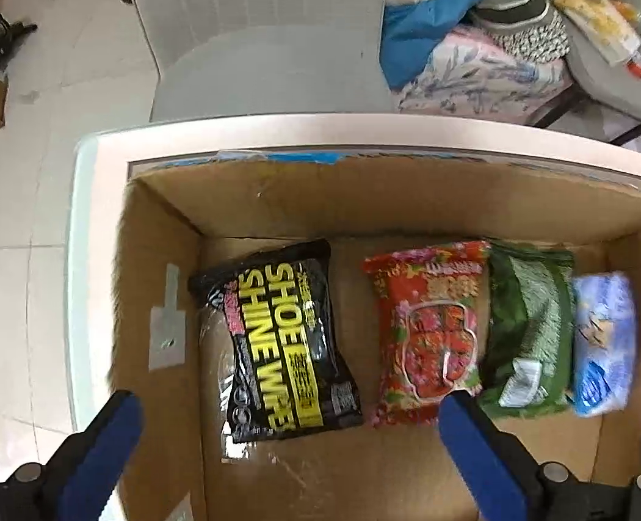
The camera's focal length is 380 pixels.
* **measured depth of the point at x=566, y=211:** 18 cm
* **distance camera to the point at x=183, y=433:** 18 cm
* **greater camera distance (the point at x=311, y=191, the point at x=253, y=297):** The point at x=253, y=297
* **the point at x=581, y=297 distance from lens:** 19 cm
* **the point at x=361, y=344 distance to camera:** 22 cm
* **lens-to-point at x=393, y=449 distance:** 22 cm
